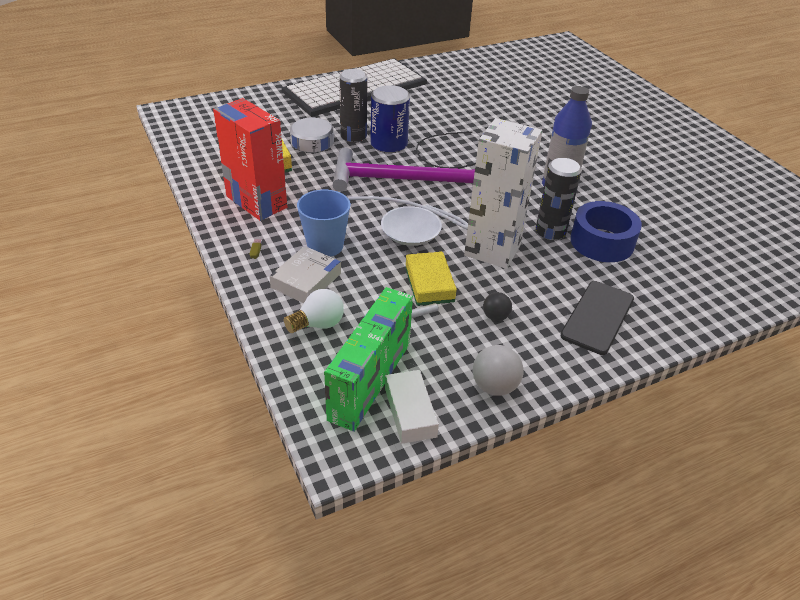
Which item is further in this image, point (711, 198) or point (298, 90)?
point (298, 90)

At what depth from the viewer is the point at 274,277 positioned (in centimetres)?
107.2

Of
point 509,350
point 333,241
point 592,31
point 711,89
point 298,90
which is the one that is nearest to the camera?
point 509,350

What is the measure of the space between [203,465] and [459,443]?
940 millimetres

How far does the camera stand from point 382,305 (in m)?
0.934

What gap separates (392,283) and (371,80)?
26.33 inches

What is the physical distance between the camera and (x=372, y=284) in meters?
1.108

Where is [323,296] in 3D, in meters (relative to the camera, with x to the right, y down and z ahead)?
(-0.107, -0.005, 1.000)

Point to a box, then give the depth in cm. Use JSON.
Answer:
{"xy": [501, 191], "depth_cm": 106.2}

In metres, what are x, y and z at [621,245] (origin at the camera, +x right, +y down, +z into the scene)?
(0.357, -0.088, 1.149)

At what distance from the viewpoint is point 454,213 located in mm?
1256

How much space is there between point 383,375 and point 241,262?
0.342m

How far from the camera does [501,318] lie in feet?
3.406

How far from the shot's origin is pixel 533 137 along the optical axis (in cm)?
103.2

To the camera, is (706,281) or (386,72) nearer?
(706,281)

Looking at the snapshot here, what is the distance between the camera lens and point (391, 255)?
3.816 feet

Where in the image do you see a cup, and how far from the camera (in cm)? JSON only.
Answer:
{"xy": [324, 230], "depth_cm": 110.6}

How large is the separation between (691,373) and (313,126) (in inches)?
47.69

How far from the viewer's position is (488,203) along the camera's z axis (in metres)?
1.085
